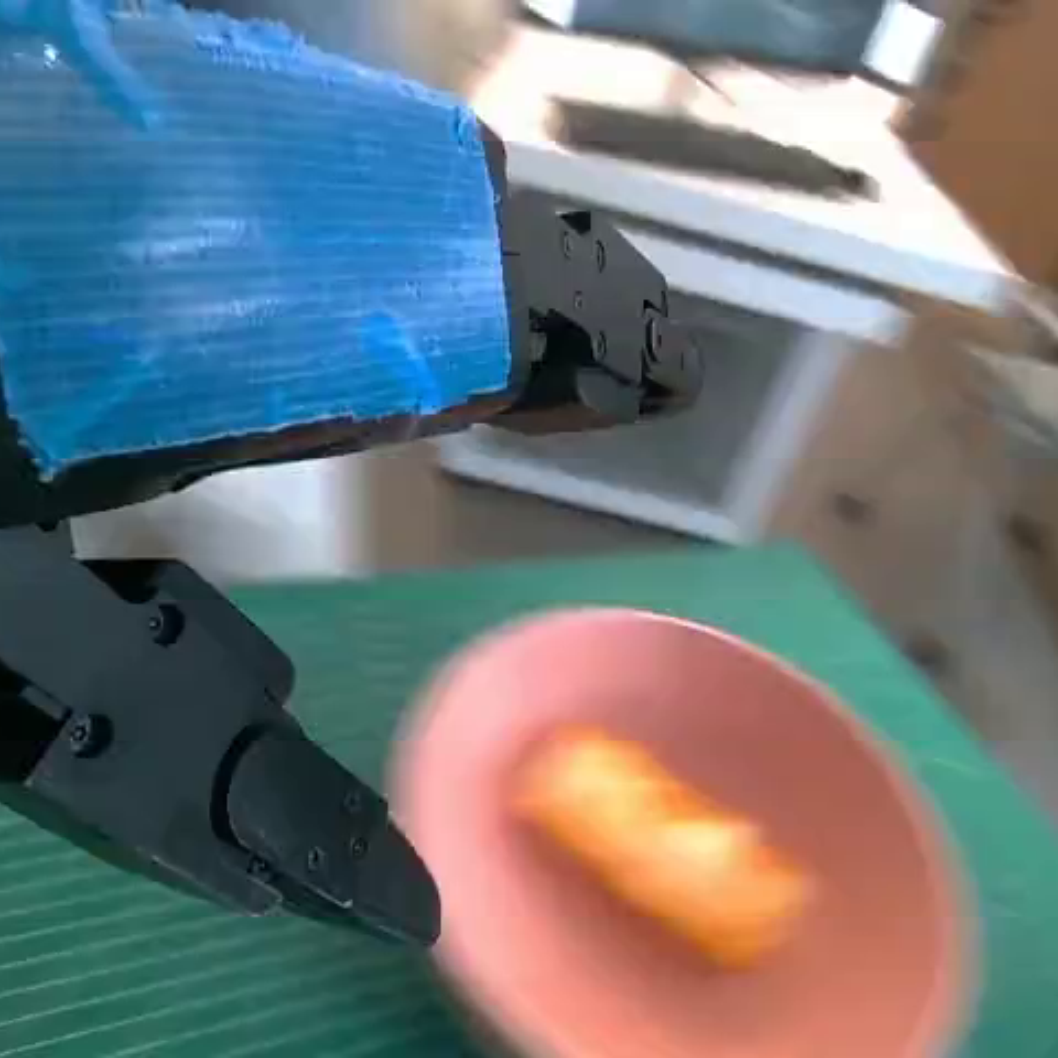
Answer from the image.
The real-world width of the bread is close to 5.3 centimeters.
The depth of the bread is 33.0 centimeters.
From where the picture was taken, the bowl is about 30.6 centimeters away.
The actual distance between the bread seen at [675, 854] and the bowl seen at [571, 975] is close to 5.9 centimeters.
